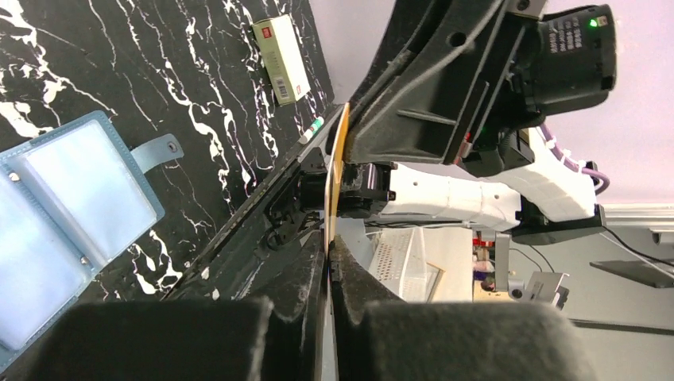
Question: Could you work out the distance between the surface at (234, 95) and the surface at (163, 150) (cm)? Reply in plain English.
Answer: As the crow flies, the surface at (234, 95) to the surface at (163, 150) is 15.4 cm.

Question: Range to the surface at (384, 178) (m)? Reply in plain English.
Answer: The range from the camera to the surface at (384, 178) is 0.487 m.

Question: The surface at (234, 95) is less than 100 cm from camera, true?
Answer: yes

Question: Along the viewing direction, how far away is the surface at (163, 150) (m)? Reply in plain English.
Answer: The surface at (163, 150) is at a depth of 0.295 m.

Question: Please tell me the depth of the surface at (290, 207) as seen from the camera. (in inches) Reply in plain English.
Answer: Relative to the camera, the surface at (290, 207) sits at a depth of 20.4 in.

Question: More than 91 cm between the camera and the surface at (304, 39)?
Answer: no

